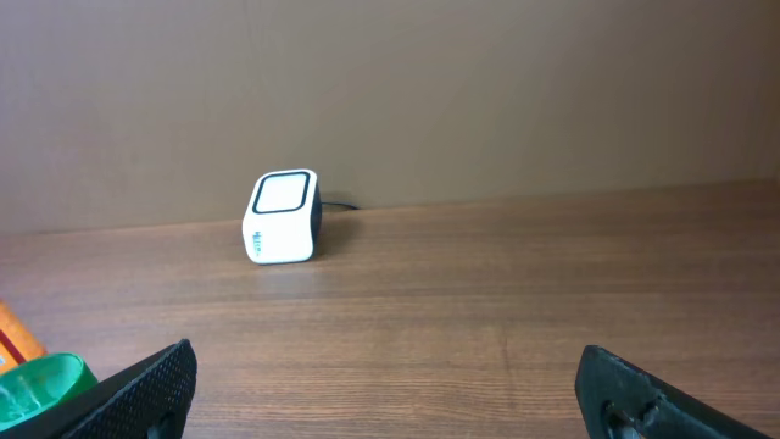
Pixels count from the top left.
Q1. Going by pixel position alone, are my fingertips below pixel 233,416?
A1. No

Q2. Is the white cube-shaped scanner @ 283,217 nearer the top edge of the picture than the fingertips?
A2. Yes

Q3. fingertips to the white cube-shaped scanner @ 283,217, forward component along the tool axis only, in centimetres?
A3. 38.1 cm

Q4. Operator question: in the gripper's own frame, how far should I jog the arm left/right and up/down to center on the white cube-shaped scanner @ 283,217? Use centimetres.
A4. Left 13.3 cm / down 13.5 cm

